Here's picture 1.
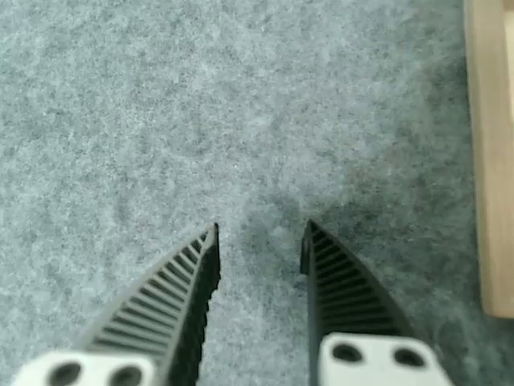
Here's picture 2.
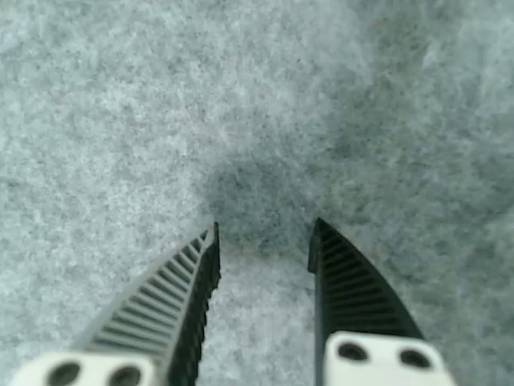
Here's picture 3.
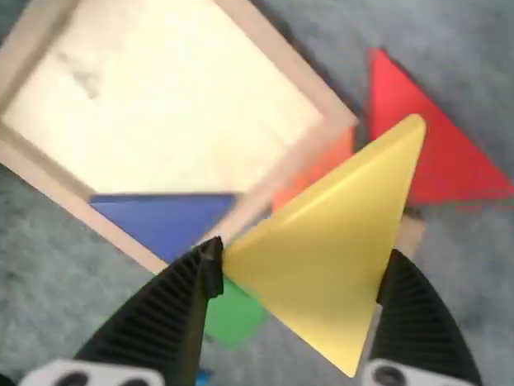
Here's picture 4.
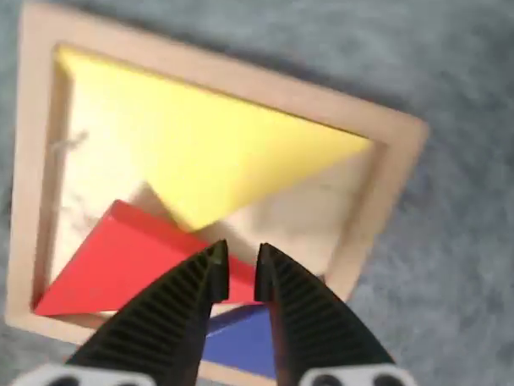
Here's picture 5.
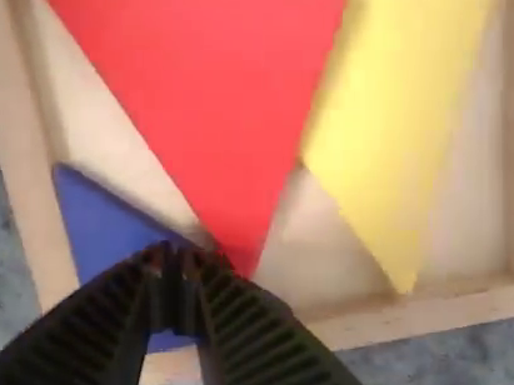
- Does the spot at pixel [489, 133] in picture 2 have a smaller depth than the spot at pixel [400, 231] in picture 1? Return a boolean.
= true
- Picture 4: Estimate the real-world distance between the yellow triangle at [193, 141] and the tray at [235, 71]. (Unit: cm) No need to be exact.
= 3
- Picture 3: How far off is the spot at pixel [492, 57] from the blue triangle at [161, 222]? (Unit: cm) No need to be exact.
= 16
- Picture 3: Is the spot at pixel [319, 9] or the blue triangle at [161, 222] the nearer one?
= spot at pixel [319, 9]
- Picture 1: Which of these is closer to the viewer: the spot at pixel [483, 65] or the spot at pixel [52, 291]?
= spot at pixel [483, 65]
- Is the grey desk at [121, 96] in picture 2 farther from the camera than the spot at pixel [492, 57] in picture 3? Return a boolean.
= false
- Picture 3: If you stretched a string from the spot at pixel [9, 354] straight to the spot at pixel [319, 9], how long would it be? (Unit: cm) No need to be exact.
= 25
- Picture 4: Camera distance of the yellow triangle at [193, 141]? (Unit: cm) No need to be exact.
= 13
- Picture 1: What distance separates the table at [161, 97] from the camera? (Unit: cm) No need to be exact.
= 16
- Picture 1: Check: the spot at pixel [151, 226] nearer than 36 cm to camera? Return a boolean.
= true
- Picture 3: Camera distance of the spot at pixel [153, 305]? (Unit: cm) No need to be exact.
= 9
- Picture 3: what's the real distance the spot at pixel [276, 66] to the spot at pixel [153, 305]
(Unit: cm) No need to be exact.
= 11
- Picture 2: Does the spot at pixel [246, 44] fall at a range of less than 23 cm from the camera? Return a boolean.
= true
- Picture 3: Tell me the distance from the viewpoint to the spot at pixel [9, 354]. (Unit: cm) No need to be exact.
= 22
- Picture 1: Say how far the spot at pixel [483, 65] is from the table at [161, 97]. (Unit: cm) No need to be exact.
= 12
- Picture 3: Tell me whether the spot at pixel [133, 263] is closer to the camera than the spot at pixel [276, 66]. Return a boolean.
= false
